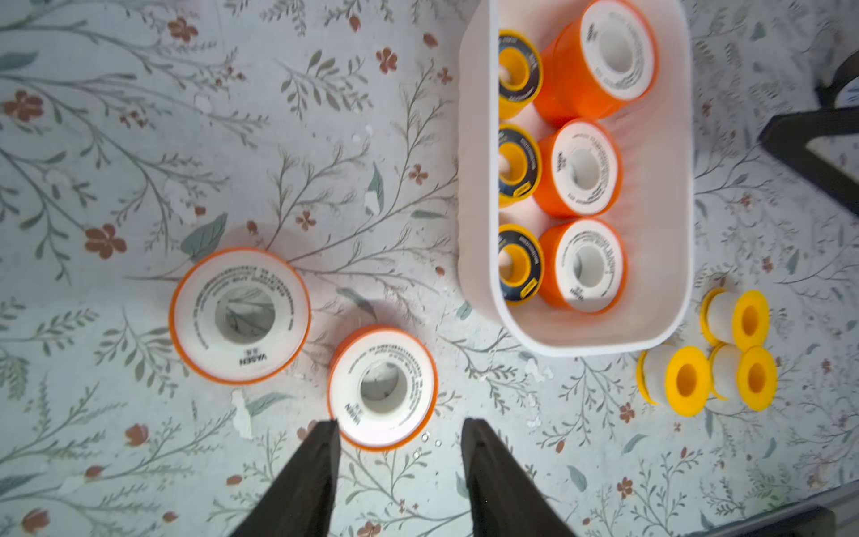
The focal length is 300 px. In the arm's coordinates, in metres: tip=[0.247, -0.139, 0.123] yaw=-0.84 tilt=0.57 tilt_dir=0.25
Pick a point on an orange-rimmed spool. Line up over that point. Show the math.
Orange-rimmed spool: pixel (383, 381)
Spot straight below the gripper: (366, 359)
Error right in the picture ~ 0.016 m
Error up in the picture ~ -0.021 m
Picture right, in the arm's axes = (cos(yaw), sin(yaw)) = (cos(-0.84), sin(-0.84)) = (0.667, -0.745)
Picture up, in the arm's axes = (-sin(yaw), cos(yaw)) = (0.745, 0.667)
Move = error right * picture right + error up * picture up = 0.016 * (0.667, -0.745) + (-0.021) * (0.745, 0.667) = (-0.005, -0.026) m
New position = tip + move = (0.247, -0.139) + (-0.005, -0.026) = (0.242, -0.165) m
Length of the move = sqrt((-0.005)**2 + (-0.026)**2) = 0.026 m
Lined up to begin with (within 0.02 m)? 0.026 >= 0.02, so no
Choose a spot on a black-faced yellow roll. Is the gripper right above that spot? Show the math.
Black-faced yellow roll: pixel (520, 252)
Spot straight below the gripper: (366, 359)
Error right in the picture ~ 0.116 m
Error up in the picture ~ 0.064 m
Picture right, in the arm's axes = (cos(yaw), sin(yaw)) = (cos(-0.84), sin(-0.84)) = (0.667, -0.745)
Picture up, in the arm's axes = (-sin(yaw), cos(yaw)) = (0.745, 0.667)
Move = error right * picture right + error up * picture up = 0.116 * (0.667, -0.745) + 0.064 * (0.745, 0.667) = (0.125, -0.044) m
New position = tip + move = (0.247, -0.139) + (0.125, -0.044) = (0.372, -0.183) m
Length of the move = sqrt(0.125**2 + (-0.044)**2) = 0.133 m
Lined up (within 0.02 m)? 0.133 >= 0.02, so no
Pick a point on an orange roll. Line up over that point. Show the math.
Orange roll: pixel (577, 189)
Spot straight below the gripper: (366, 359)
Error right in the picture ~ 0.163 m
Error up in the picture ~ 0.109 m
Picture right, in the arm's axes = (cos(yaw), sin(yaw)) = (cos(-0.84), sin(-0.84)) = (0.667, -0.745)
Picture up, in the arm's axes = (-sin(yaw), cos(yaw)) = (0.745, 0.667)
Move = error right * picture right + error up * picture up = 0.163 * (0.667, -0.745) + 0.109 * (0.745, 0.667) = (0.190, -0.049) m
New position = tip + move = (0.247, -0.139) + (0.190, -0.049) = (0.437, -0.188) m
Length of the move = sqrt(0.190**2 + (-0.049)**2) = 0.196 m
Lined up to begin with (within 0.02 m)? 0.196 >= 0.02, so no
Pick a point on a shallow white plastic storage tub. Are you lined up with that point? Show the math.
Shallow white plastic storage tub: pixel (648, 215)
Spot straight below the gripper: (366, 359)
Error right in the picture ~ 0.215 m
Error up in the picture ~ 0.090 m
Picture right, in the arm's axes = (cos(yaw), sin(yaw)) = (cos(-0.84), sin(-0.84)) = (0.667, -0.745)
Picture up, in the arm's axes = (-sin(yaw), cos(yaw)) = (0.745, 0.667)
Move = error right * picture right + error up * picture up = 0.215 * (0.667, -0.745) + 0.090 * (0.745, 0.667) = (0.210, -0.100) m
New position = tip + move = (0.247, -0.139) + (0.210, -0.100) = (0.457, -0.239) m
Length of the move = sqrt(0.210**2 + (-0.100)**2) = 0.233 m
Lined up (within 0.02 m)? 0.233 >= 0.02, so no
